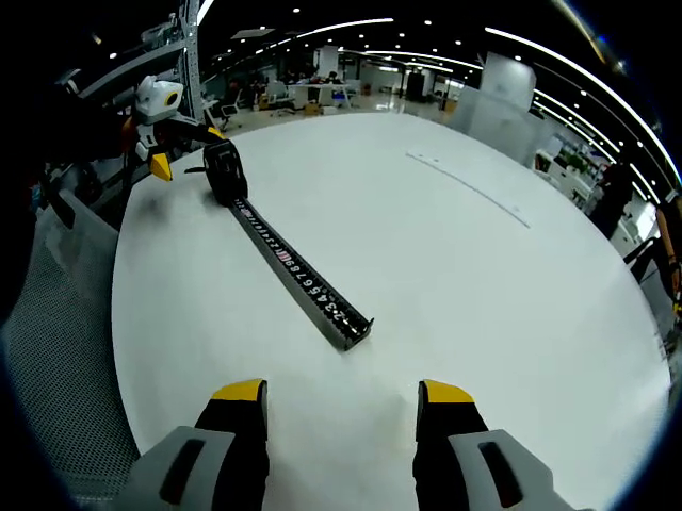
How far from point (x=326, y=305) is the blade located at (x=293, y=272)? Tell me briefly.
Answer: Estimated: 4.4 cm.
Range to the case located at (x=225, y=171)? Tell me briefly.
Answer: Its depth is about 25.0 cm.
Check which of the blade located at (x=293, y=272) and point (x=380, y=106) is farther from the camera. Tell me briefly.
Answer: Point (x=380, y=106) sits farther back.
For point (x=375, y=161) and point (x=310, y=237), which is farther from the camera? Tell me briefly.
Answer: Point (x=375, y=161) is the more distant one.
